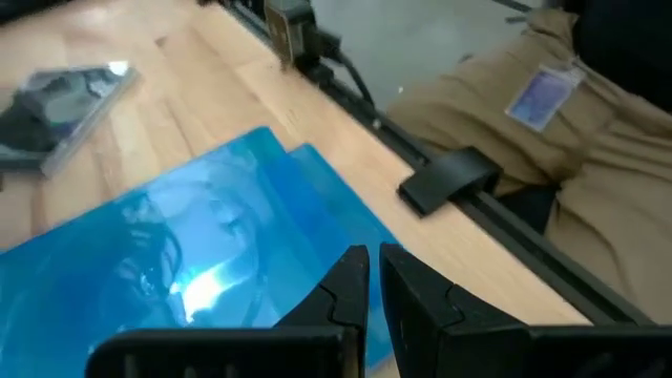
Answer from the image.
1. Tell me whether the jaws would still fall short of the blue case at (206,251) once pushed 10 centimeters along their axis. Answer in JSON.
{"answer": false}
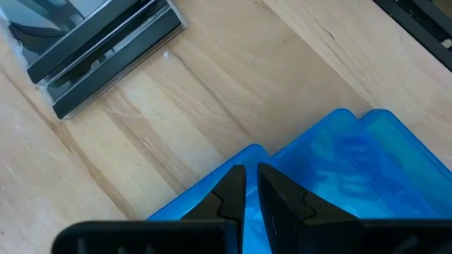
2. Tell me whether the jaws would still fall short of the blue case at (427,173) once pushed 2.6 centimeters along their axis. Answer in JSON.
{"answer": false}
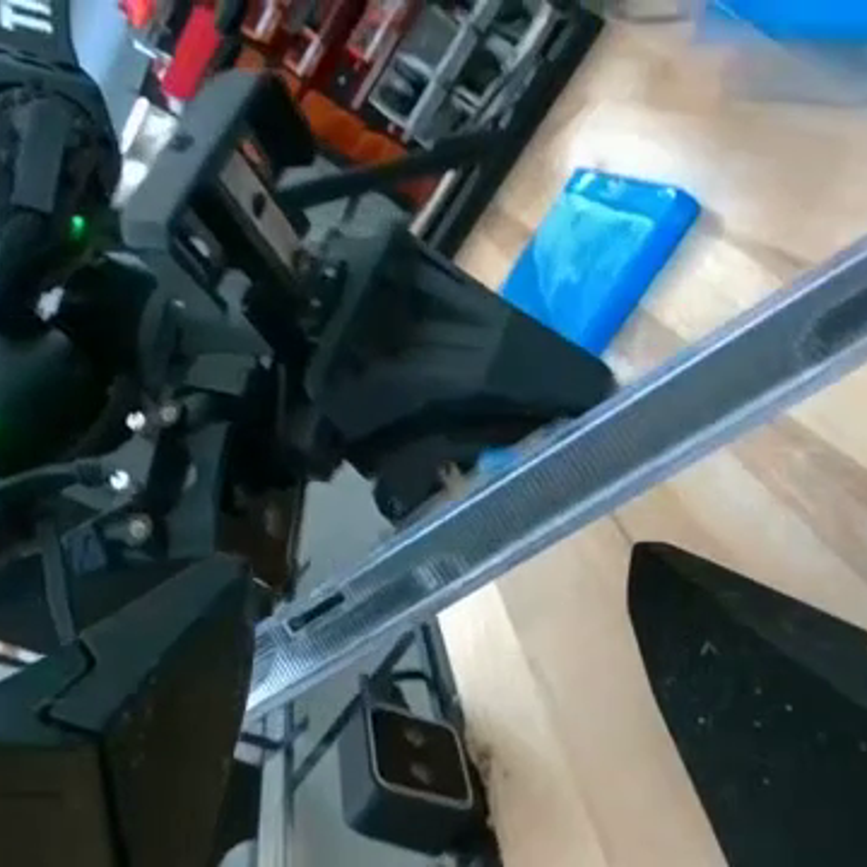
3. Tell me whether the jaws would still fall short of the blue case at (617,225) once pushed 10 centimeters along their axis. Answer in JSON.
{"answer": true}
